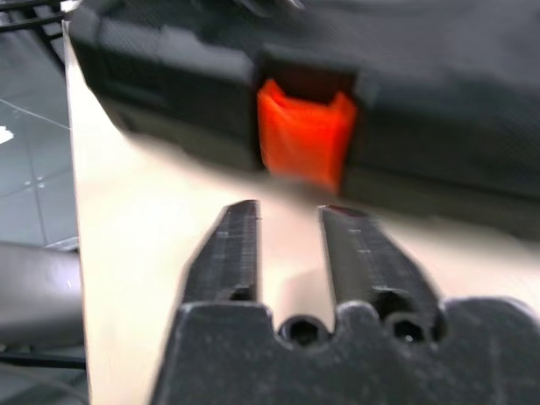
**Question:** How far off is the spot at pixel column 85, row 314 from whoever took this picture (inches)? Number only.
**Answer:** 5.2

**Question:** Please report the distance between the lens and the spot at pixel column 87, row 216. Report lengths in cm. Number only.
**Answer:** 16.2

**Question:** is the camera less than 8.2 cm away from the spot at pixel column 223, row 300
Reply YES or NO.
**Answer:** YES.

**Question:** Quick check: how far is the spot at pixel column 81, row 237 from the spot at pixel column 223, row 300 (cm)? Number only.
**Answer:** 11.7

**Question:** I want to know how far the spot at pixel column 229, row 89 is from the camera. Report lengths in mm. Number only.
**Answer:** 126

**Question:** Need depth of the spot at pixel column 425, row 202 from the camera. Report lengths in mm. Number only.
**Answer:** 133

